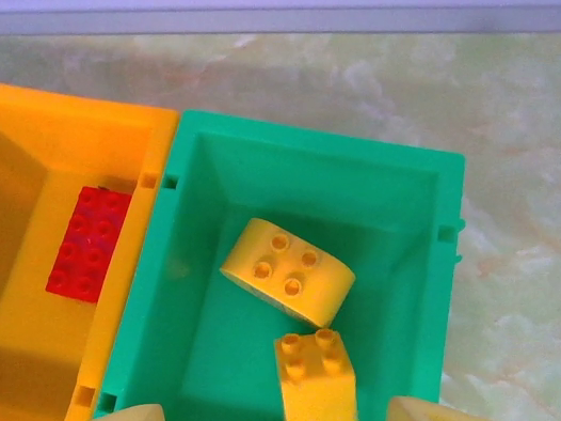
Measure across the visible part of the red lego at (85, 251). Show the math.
Physical size ≈ 6.3 cm
Endpoints: (70, 297), (106, 188)
Size in the image = √((106 − 70)² + (297 − 188)²) = 115 px
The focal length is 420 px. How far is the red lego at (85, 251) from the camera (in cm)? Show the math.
Distance = focal length × physical size ÷ size in the image = 420 × 6.3 ÷ 115 = 23.0 cm
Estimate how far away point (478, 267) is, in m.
0.231
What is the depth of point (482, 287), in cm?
22.8
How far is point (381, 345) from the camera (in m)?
0.210
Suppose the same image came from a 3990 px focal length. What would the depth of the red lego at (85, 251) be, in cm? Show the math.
Distance = focal length × physical size ÷ size in the image = 3990 × 6.3 ÷ 115 = 218.6 cm
